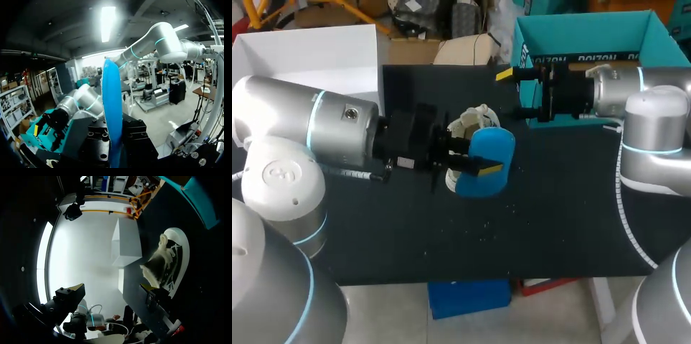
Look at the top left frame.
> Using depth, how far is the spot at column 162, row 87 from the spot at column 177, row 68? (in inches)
Looks like 27.2 inches.
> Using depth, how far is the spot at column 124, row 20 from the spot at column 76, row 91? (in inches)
Looks like 141.3 inches.
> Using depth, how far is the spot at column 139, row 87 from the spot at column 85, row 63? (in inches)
Looks like 161.5 inches.
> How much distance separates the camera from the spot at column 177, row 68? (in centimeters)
Its depth is about 142.3 centimeters.
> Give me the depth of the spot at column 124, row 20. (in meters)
The camera is 2.589 meters from the spot at column 124, row 20.
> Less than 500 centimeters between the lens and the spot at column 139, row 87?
Yes.
